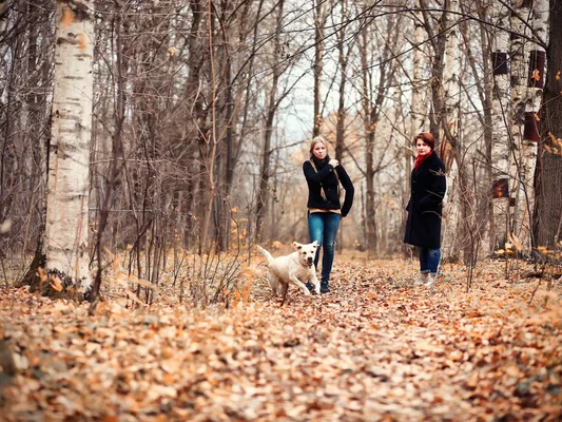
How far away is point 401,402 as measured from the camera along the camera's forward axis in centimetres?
415

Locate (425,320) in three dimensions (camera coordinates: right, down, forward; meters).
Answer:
(1.60, 1.21, 6.34)

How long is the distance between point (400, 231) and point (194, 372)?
51.4 feet

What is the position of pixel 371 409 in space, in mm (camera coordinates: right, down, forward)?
(638, 1398, 4022)

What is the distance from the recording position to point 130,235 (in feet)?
42.1

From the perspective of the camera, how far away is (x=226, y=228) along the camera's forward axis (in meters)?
9.43

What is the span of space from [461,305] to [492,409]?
3.06 metres

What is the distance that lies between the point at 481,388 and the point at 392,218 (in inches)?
921

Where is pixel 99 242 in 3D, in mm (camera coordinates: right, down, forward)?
(-1726, 296, 5416)

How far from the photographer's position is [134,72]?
1126cm

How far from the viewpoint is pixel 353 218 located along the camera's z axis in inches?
1481

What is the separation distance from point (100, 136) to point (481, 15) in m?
10.6

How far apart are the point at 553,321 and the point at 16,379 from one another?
4.38 meters

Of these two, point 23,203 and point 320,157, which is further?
point 23,203

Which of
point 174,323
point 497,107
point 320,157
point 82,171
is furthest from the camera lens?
point 497,107

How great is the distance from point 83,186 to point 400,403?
4.16 metres

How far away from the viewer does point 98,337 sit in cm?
475

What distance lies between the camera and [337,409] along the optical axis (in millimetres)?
4020

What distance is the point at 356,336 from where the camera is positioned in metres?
5.59

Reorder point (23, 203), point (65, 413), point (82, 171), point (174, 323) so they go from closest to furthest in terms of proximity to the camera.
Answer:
point (65, 413), point (174, 323), point (82, 171), point (23, 203)

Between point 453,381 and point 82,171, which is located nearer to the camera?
point 453,381

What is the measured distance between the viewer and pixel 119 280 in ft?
19.2

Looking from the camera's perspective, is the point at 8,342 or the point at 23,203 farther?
the point at 23,203
